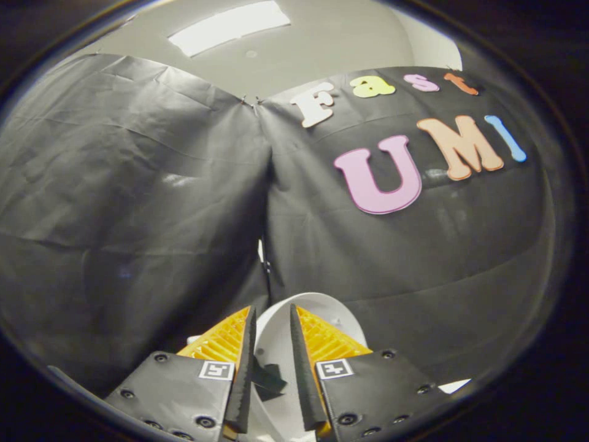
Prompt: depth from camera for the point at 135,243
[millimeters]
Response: Somewhere near 320 mm.

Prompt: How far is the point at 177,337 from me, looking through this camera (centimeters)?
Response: 32.1 cm, roughly.

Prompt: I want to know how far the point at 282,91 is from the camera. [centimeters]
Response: It's roughly 106.4 cm from the lens.

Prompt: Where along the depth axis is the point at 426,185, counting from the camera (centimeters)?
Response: About 60.2 cm from the camera.

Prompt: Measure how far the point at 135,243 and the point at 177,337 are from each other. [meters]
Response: Estimated: 0.260 m.

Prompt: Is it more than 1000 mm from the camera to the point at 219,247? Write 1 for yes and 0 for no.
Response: 0

